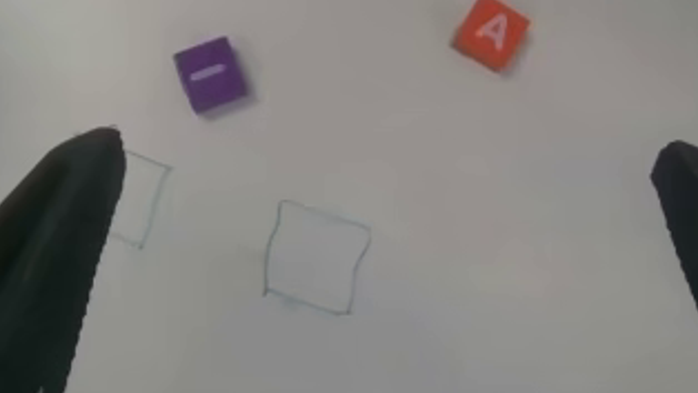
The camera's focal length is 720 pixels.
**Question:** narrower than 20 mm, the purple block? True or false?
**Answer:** False

